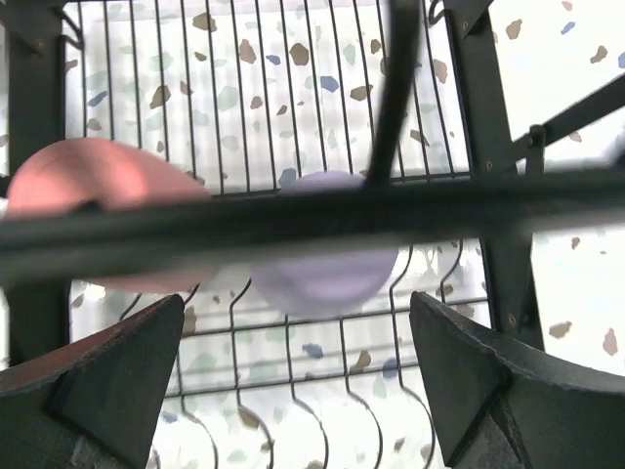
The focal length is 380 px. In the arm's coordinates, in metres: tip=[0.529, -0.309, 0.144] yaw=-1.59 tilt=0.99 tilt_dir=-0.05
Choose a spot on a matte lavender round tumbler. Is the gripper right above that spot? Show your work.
Matte lavender round tumbler: at (311, 287)
Going straight down, the gripper lands at: (297, 300)
Offset right in the image ≈ 0.005 m
Offset up in the image ≈ 0.005 m
Image right, in the arm's axes = (cos(yaw), sin(yaw)) = (cos(-1.59), sin(-1.59)) = (-0.019, -1.000)
Image up, in the arm's axes = (-sin(yaw), cos(yaw)) = (1.000, -0.019)
Move = offset right × image right + offset up × image up = 0.005 × (-0.019, -1.000) + 0.005 × (1.000, -0.019) = (0.005, -0.005) m
Goal = tip + move = (0.529, -0.309) + (0.005, -0.005) = (0.534, -0.314) m
Length of the move = √(0.005² + (-0.005)²) = 0.007 m
Lined up (within 0.02 m)? 0.007 < 0.02, so yes
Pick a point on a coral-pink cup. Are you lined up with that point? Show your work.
Coral-pink cup: at (72, 173)
Going straight down, the gripper lands at: (297, 300)
Offset right in the image ≈ -0.085 m
Offset up in the image ≈ 0.047 m
Image right, in the arm's axes = (cos(yaw), sin(yaw)) = (cos(-1.59), sin(-1.59)) = (-0.019, -1.000)
Image up, in the arm's axes = (-sin(yaw), cos(yaw)) = (1.000, -0.019)
Move = offset right × image right + offset up × image up = -0.085 × (-0.019, -1.000) + 0.047 × (1.000, -0.019) = (0.049, 0.084) m
Goal = tip + move = (0.529, -0.309) + (0.049, 0.084) = (0.578, -0.225) m
Length of the move = √(0.049² + 0.084²) = 0.097 m
Lined up (within 0.02 m)? 0.097 ≥ 0.02, so no
